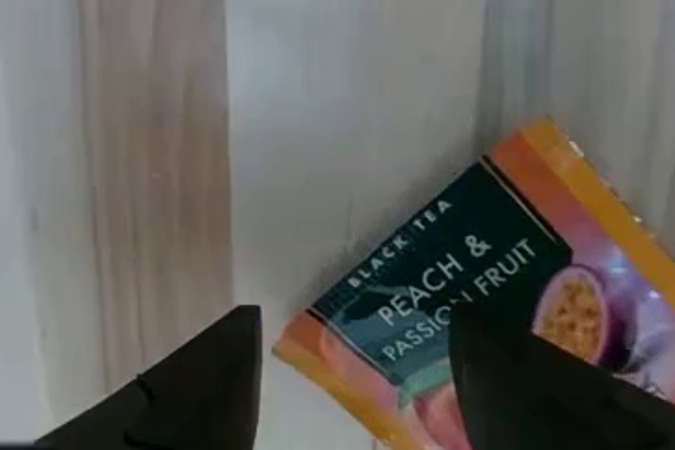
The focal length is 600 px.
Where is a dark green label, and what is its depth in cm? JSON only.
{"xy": [476, 251], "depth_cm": 10.6}
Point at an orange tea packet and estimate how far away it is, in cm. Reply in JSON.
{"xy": [527, 244], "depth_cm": 10.5}
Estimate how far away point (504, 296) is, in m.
0.108
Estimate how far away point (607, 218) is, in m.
0.103
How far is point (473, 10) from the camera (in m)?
0.097
